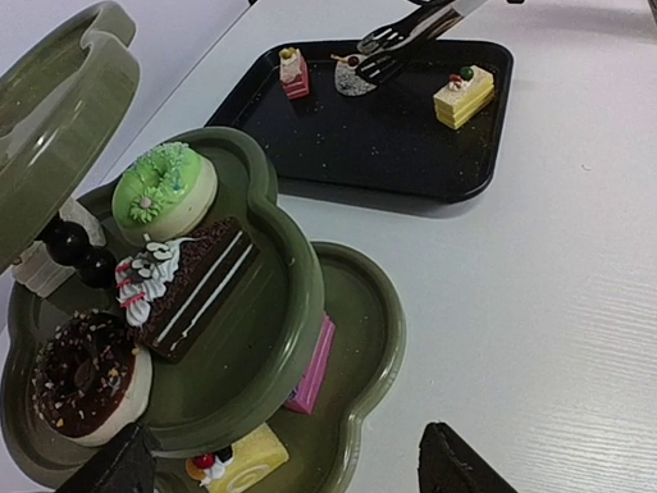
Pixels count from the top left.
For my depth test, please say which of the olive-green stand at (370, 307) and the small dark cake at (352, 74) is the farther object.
the small dark cake
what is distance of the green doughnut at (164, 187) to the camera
approximately 0.224 metres
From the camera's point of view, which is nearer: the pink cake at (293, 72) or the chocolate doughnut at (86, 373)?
the chocolate doughnut
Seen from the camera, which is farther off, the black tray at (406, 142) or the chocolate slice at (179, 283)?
the black tray
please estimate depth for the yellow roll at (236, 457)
approximately 0.247 metres
